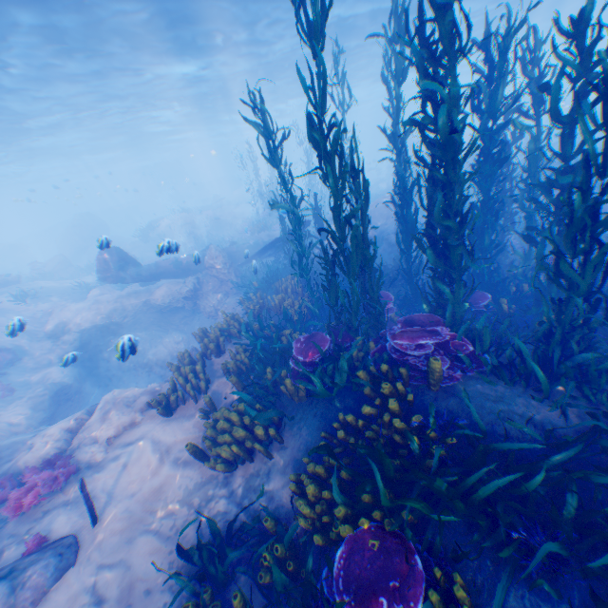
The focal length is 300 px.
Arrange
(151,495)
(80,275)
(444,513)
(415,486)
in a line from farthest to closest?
1. (80,275)
2. (151,495)
3. (415,486)
4. (444,513)

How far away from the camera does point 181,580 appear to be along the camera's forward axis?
4277 millimetres

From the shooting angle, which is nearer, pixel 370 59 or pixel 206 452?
pixel 206 452

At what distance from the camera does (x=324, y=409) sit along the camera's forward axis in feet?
19.7

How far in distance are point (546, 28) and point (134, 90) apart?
149ft

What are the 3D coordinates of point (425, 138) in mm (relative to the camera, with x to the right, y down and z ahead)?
(2076, -2842, 5211)

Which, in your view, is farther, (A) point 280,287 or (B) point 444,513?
(A) point 280,287

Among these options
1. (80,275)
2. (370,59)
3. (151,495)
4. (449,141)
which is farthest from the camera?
(370,59)

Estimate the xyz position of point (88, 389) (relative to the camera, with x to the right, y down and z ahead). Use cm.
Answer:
(-1155, 461, 1631)

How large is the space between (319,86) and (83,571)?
8.76 metres

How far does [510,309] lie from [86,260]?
43322 mm

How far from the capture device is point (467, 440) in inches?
174

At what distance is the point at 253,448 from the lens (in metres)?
6.19

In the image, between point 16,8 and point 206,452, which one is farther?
point 16,8

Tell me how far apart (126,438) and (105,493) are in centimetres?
138

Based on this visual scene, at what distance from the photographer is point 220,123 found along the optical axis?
4238 cm

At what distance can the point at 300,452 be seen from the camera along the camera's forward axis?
5641mm

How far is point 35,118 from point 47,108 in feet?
7.57

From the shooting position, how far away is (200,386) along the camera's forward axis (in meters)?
7.61

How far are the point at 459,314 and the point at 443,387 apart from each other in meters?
1.82

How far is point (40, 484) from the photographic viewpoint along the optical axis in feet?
21.1

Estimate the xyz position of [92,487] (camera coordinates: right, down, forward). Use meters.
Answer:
(-4.41, 3.84, 6.35)

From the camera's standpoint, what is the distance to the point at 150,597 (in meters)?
4.55
